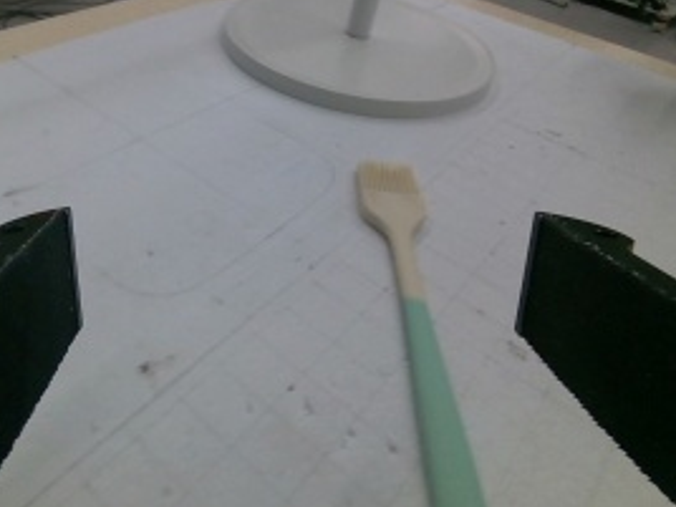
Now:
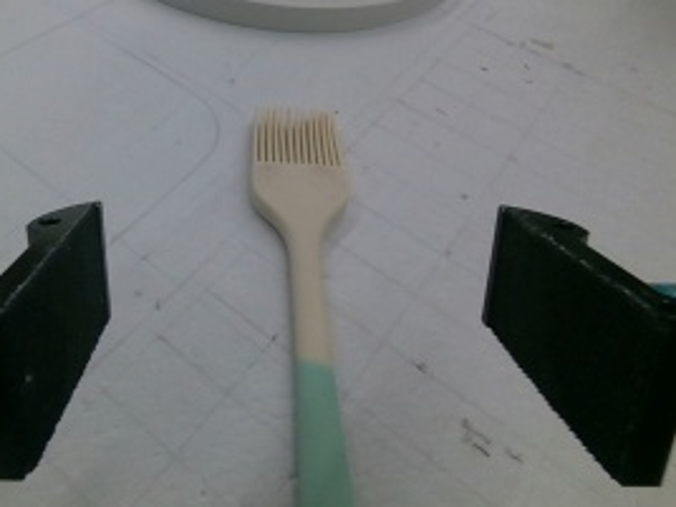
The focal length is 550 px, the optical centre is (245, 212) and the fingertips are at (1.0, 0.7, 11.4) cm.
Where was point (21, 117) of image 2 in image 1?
[204, 158]
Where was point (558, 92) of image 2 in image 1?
[566, 164]
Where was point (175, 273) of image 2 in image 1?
[319, 250]
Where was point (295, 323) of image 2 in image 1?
[399, 280]
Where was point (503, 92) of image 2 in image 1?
[526, 162]
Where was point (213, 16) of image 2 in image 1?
[318, 102]
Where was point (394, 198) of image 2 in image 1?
[455, 219]
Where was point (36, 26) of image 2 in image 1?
[201, 103]
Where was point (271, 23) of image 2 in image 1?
[359, 108]
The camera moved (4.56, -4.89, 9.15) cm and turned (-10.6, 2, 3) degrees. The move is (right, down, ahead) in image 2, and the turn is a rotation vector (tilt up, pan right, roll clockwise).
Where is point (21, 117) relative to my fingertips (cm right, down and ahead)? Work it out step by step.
Match in image 1: (204, 158)
Lens distortion: small
With the camera's turn undone = (204, 158) rotated by (10.6, -2, -3) degrees = (177, 55)
Parallax in x = 177 − 21 = 156 px
Pixels from centre = 177 − 245 = -68 px
Depth = (focal length × move right − pixels from centre × move ahead) ÷ parallax = (550 × 4.56 − (-68) × 9.15) ÷ 156 = (2508 − (-622.2)) ÷ 156 = 3130.2 ÷ 156 = 20.1 cm
Right of the camera = (x − centre x) × depth ÷ focal length = (21 − 245) × 20.1 ÷ 550 = -8.2 cm
Down from the camera = (y − centre y) × depth ÷ focal length = (117 − 212) × 20.1 ÷ 550 = -3.5 cm
From the fingertips = (right, down, depth) − fingertips = (-8.2, -3.5, 20.1) − (1.0, 0.7, 11.4) = (-9.2, -4.2, 8.7) cm
Between the fingers? no
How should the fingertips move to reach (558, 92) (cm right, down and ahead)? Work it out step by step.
Match in image 1: (566, 164)
Lens distortion: small
With the camera's turn undone = (566, 164) rotated by (10.6, -2, -3) degrees = (546, 44)
Parallax in y = 44 − 92 = -48 px
Pixels from centre = 44 − 212 = -168 px
Depth = (focal length × move down − pixels from centre × move ahead) ÷ parallax = (550 × (-4.89) − (-168) × 9.15) ÷ (-48) = (-2689.5 − (-1537.2)) ÷ (-48) = -1152.3 ÷ (-48) = 24.0 cm
Right of the camera ≈ 13.8 cm
Down from the camera ≈ -5.3 cm
From the fingertips = (right, down, depth) − fingertips = (13.8, -5.3, 24.0) − (1.0, 0.7, 11.4) = (12.8, -6.0, 12.6) cm
Between the fingers? no
